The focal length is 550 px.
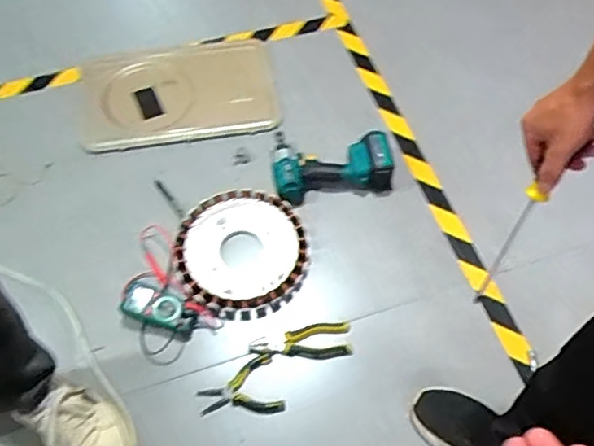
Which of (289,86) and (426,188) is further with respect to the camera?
(289,86)

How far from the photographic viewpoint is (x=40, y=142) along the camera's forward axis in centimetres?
120.4

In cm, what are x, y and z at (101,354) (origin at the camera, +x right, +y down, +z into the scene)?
(-36.2, 24.3, 102.2)

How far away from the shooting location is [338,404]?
99.8 centimetres

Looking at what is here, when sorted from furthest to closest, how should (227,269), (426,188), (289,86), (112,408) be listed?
(289,86), (426,188), (227,269), (112,408)

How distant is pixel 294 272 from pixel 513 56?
111.9cm

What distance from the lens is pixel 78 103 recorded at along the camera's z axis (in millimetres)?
1261

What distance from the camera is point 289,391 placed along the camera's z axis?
3.285 ft

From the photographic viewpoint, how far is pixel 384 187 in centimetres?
122.3

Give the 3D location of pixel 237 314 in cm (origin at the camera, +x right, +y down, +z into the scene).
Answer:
(-11.5, 17.6, 106.1)

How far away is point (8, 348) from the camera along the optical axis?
821mm

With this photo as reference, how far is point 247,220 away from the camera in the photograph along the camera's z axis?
3.777ft

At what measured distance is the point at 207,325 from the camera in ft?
3.444

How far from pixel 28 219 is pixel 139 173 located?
0.802 ft

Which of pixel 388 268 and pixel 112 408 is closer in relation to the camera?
pixel 112 408

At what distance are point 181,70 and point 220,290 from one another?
57.8 centimetres

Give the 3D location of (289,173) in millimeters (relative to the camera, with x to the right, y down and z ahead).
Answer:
(-16, -104, 1173)

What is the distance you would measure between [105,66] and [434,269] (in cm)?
91.0

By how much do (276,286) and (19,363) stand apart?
455 mm

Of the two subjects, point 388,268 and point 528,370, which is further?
point 388,268

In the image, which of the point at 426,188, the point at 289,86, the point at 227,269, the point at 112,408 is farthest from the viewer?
the point at 289,86

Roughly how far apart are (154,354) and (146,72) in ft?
2.273

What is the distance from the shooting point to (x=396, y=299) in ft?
3.619
